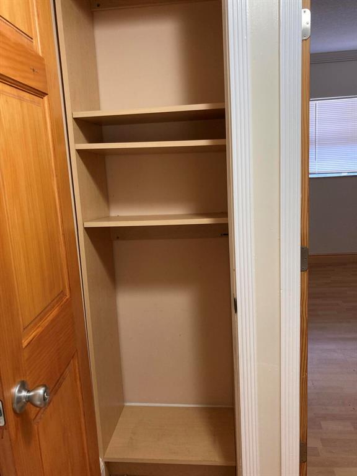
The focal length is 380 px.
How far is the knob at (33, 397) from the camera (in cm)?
86.3
